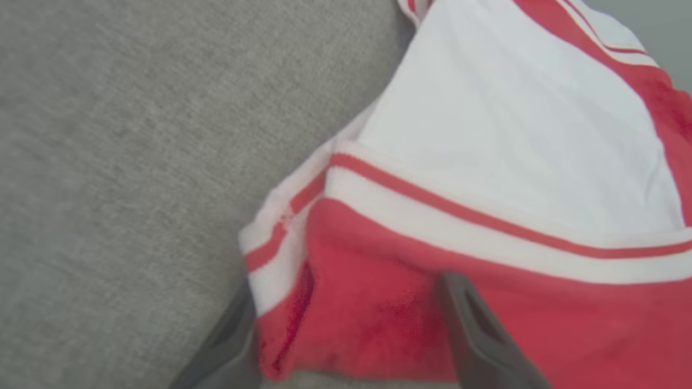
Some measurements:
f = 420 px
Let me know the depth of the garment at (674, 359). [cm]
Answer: 13.9
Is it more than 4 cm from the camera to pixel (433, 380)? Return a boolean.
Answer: True
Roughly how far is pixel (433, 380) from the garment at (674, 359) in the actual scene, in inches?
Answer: 4.1
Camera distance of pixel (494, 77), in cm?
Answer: 14.4
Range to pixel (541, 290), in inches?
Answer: 4.4
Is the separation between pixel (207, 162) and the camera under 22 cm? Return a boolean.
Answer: True
